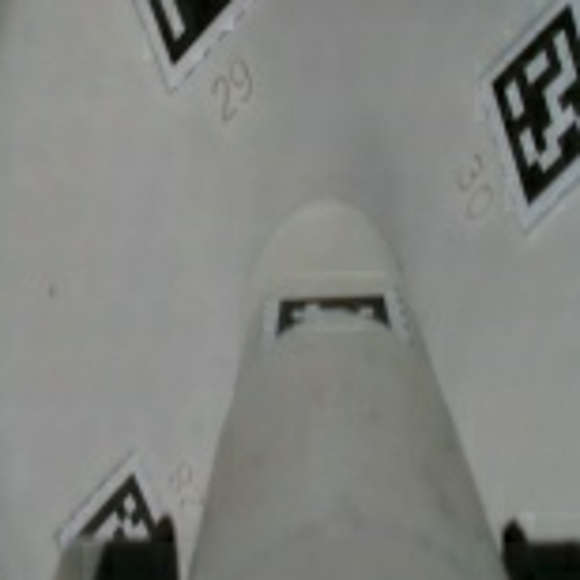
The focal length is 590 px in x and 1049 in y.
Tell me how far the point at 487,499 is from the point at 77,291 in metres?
0.111

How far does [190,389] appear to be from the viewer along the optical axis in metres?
0.155

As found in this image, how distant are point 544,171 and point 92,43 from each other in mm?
111

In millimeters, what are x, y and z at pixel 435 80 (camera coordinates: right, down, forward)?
(35, -28, 143)

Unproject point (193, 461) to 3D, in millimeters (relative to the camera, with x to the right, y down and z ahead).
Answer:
(-25, 25, 158)

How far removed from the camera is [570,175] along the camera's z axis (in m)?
0.146

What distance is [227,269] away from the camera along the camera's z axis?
150 millimetres

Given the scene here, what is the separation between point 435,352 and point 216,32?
71 mm

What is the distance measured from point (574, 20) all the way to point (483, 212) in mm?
33

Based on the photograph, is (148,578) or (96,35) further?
(96,35)

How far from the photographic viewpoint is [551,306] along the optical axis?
5.97 inches

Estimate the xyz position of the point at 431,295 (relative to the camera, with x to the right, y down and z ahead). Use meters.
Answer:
(0.036, 0.001, 0.151)

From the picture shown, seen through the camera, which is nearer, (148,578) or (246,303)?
(148,578)

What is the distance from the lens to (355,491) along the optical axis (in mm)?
67

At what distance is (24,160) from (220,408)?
59mm

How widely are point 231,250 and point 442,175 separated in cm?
5.4

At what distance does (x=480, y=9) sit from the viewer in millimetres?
140

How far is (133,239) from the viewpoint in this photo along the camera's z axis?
0.487ft

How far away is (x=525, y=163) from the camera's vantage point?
0.146 meters

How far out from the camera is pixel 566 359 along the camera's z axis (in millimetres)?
154
